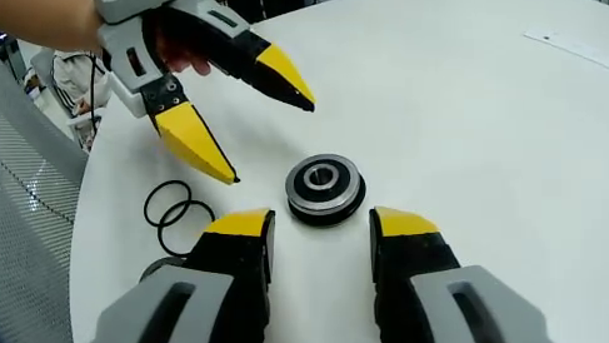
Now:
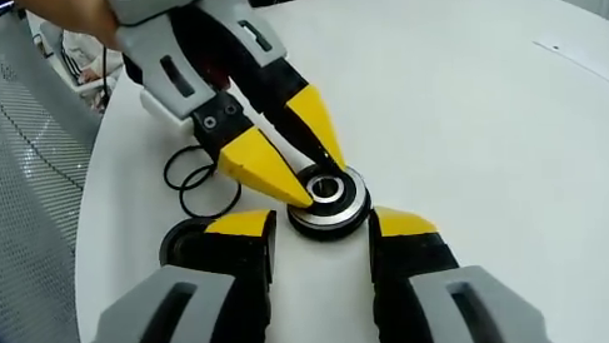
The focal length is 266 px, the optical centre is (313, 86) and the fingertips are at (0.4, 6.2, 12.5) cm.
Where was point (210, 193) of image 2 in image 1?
[188, 229]
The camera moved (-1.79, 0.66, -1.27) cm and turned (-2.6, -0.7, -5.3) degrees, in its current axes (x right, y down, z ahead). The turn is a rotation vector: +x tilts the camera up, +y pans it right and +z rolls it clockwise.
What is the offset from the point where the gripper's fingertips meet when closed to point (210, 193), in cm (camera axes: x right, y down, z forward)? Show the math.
Same point in image 1: (188, 229)
Lens distortion: too large to triangulate
Estimated depth ≈ 15.3 cm
Right of the camera ≈ -6.6 cm
Down from the camera ≈ 6.9 cm
From the fingertips = (right, down, depth) - fingertips = (-6.6, 6.9, 15.3) - (0.4, 6.2, 12.5) = (-7.0, 0.7, 2.8) cm
Between the fingers? no
